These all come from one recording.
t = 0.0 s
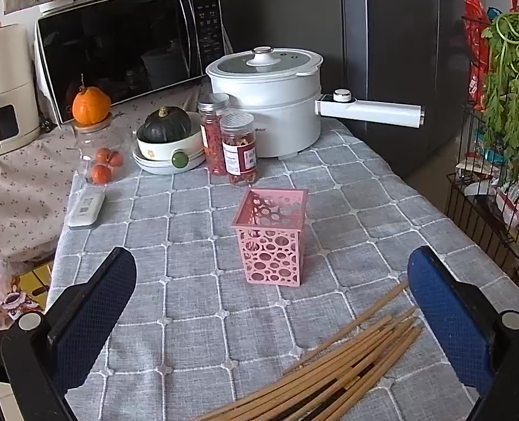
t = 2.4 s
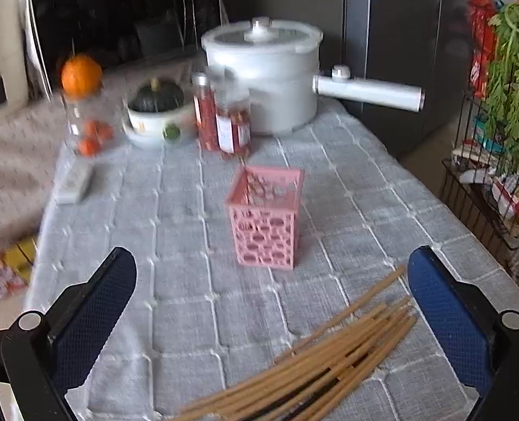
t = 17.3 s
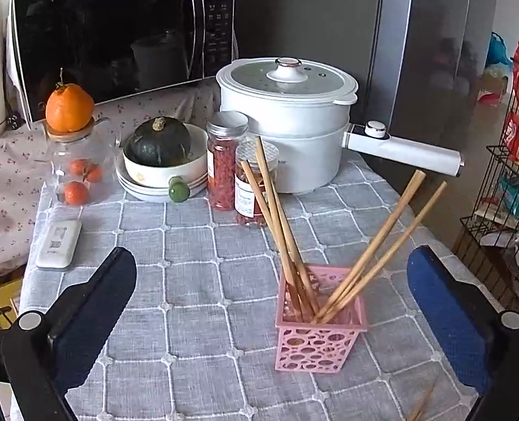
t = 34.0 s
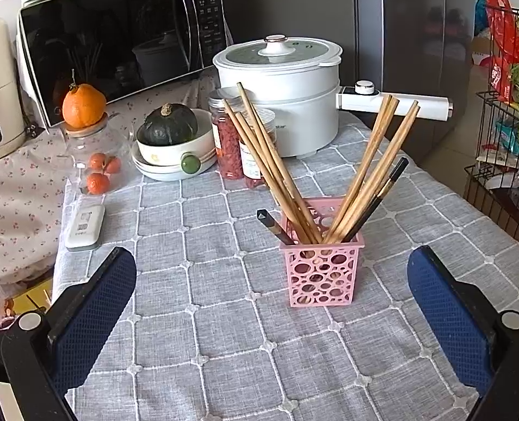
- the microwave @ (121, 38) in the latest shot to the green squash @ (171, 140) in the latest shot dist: 25.8cm
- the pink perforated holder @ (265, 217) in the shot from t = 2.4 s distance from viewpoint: 35.2cm
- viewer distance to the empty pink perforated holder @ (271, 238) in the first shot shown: 37.1cm
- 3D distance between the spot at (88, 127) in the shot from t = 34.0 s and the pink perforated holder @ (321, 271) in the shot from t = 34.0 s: 44.3cm
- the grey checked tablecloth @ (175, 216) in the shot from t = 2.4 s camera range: 48.3cm
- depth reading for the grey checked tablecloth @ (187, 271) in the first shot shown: 45.2cm
